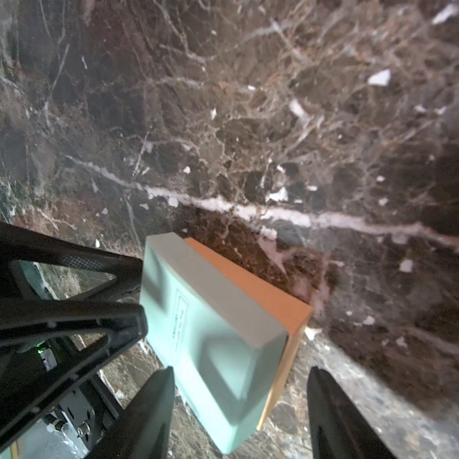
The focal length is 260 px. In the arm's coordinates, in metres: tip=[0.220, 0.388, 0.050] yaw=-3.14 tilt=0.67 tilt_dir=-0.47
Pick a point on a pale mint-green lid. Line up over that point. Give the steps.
Pale mint-green lid: at (205, 337)
Going straight down, the gripper lands at: (240, 383)
Error right in the image ≈ -0.013 m
Error up in the image ≈ 0.014 m
Image right, in the arm's axes = (cos(yaw), sin(yaw)) = (cos(-3.14), sin(-3.14)) = (-1.000, -0.002)
Image up, in the arm's axes = (-sin(yaw), cos(yaw)) = (0.002, -1.000)
Move = error right * image right + error up * image up = -0.013 * (-1.000, -0.002) + 0.014 * (0.002, -1.000) = (0.013, -0.014) m
Target = tip + move = (0.220, 0.388) + (0.013, -0.014) = (0.233, 0.374) m
Length of the move = sqrt(0.013^2 + (-0.014)^2) = 0.019 m
Already lined up (within 0.02 m)? 0.019 < 0.02, so yes
